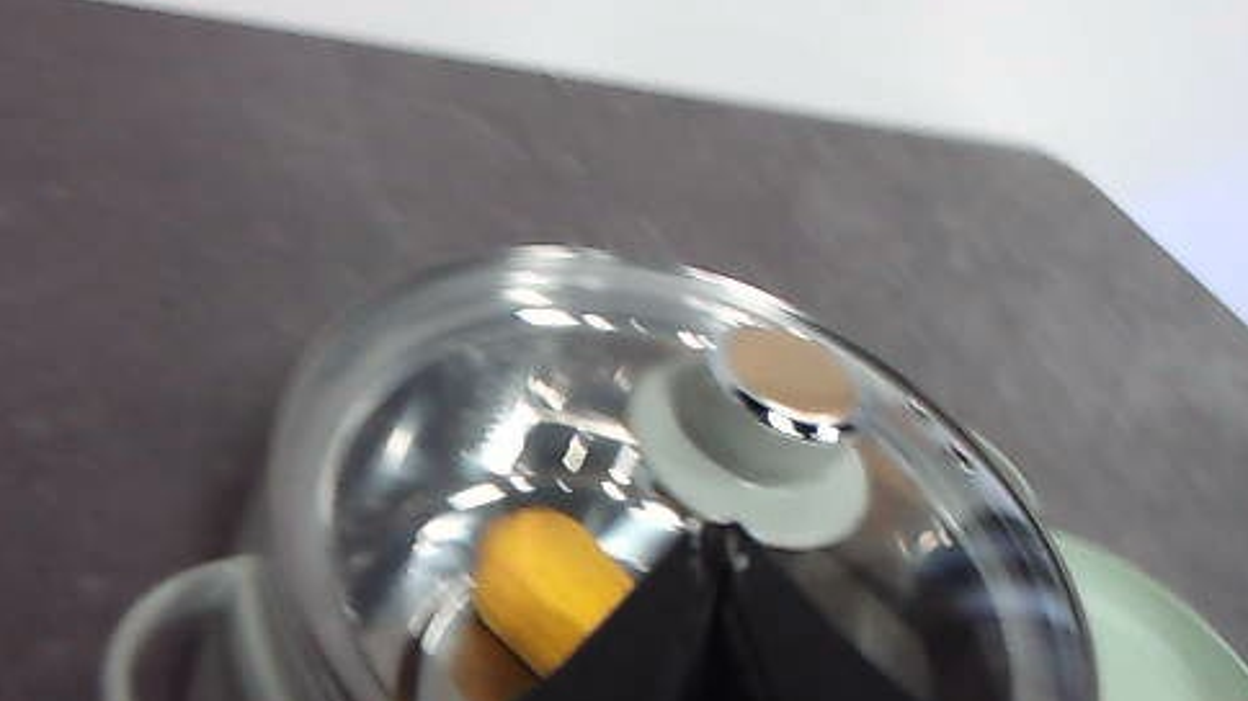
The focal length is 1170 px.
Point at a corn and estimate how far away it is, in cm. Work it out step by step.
Location: (547, 583)
Edge pixels: (490, 629), (587, 532)
Size in pixels = √((587 − 490)² + (629 − 532)²) = 137 px
Physical size ≈ 4.2 cm
Distance = focal length × physical size ÷ size in pixels = 1170 × 4.2 ÷ 137 = 35.9 cm
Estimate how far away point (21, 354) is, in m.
0.46
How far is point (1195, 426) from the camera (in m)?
0.79
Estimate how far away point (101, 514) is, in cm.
41.4
